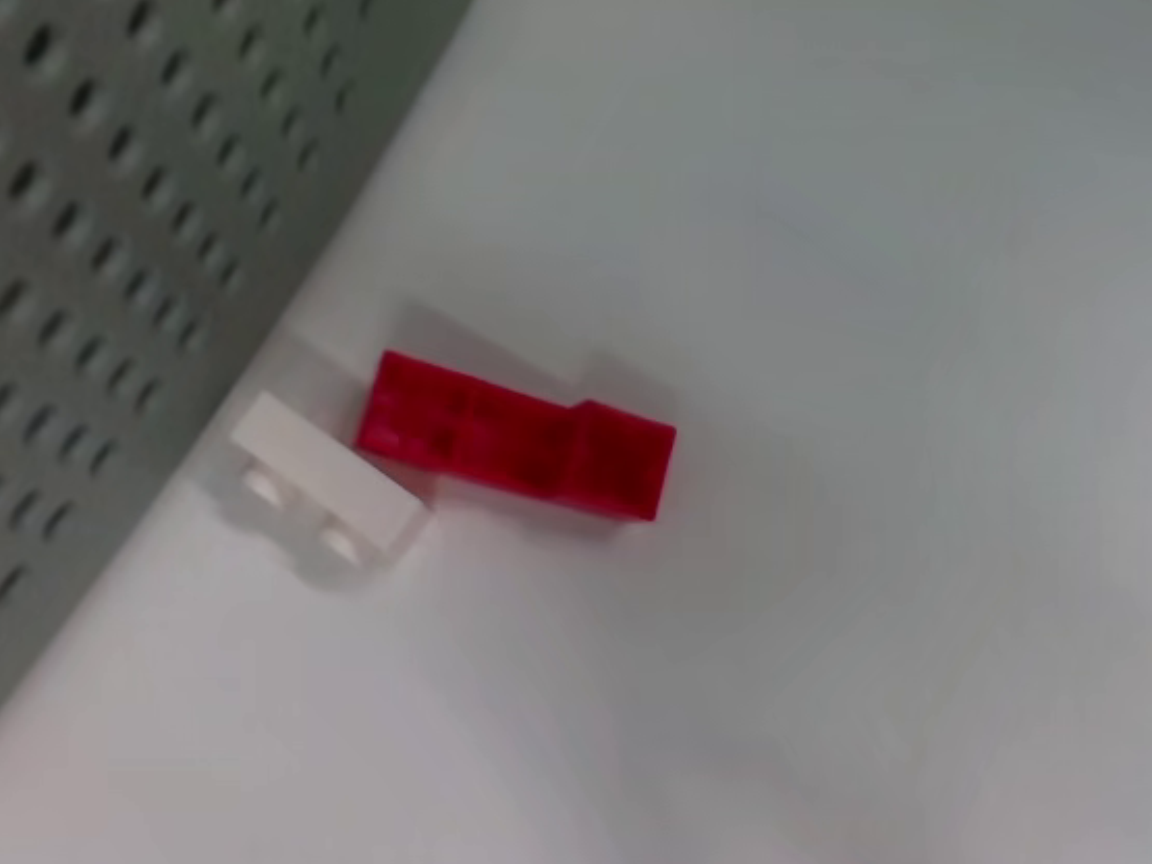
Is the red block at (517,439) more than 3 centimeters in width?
no

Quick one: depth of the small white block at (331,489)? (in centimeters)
19.1 centimeters

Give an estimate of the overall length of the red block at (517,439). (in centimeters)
4.7 centimeters

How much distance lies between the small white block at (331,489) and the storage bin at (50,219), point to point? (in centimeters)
7.1 centimeters

